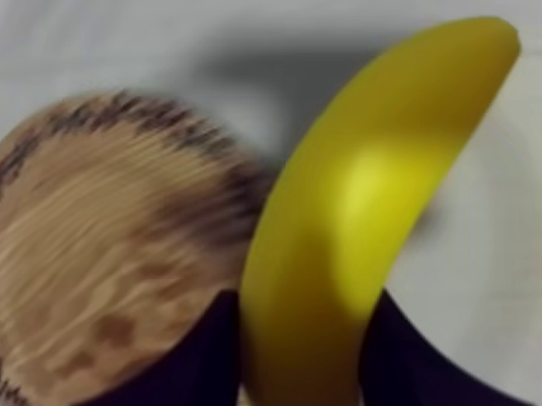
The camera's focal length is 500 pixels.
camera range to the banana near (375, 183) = 93 mm.
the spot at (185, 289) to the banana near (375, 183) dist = 257 mm.
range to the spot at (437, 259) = 305 mm.
